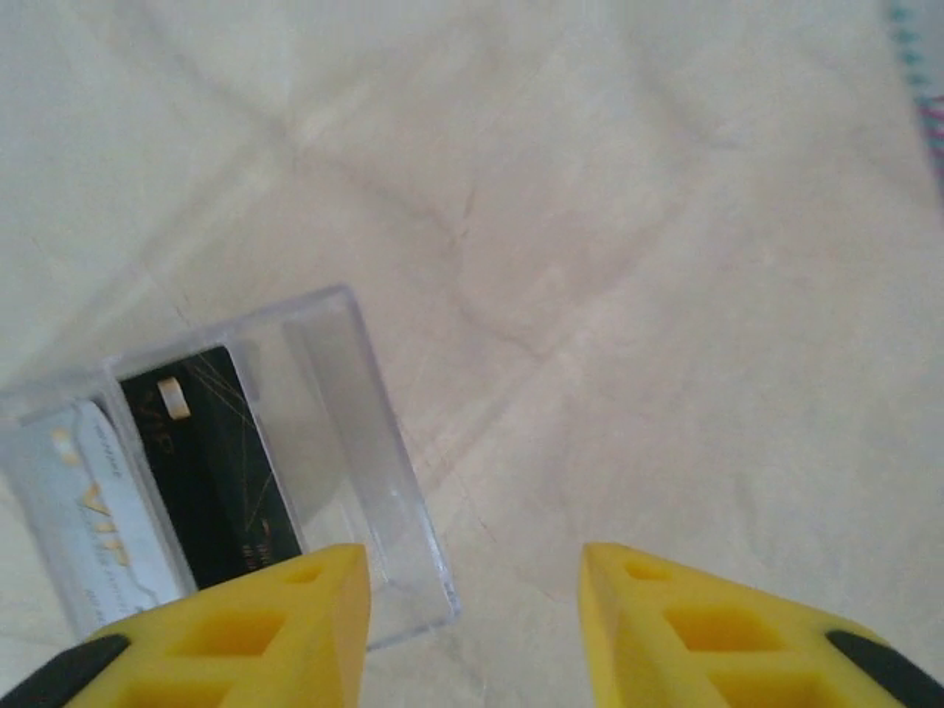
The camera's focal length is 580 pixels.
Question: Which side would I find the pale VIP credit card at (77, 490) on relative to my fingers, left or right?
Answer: With respect to the fingers, the pale VIP credit card at (77, 490) is located on the left.

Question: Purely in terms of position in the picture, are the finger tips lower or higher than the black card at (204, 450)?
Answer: The finger tips are lower in the picture.

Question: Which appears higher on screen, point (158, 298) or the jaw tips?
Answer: Point (158, 298) is higher in the image.

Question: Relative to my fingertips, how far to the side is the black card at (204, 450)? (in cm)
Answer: With respect to the gripper tips, the lateral displacement of the black card at (204, 450) is 8 cm left.

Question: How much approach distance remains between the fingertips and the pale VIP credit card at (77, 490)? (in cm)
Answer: To be level with the pale VIP credit card at (77, 490), the gripper must still advance 7 cm.

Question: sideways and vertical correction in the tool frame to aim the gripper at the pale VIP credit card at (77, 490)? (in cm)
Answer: The sideways and vertical offset from the gripper's axis to the pale VIP credit card at (77, 490) is 12 cm left and 4 cm down.

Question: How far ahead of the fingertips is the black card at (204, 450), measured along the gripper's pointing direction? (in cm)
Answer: The axial distance from the jaws to the black card at (204, 450) is 7 cm.

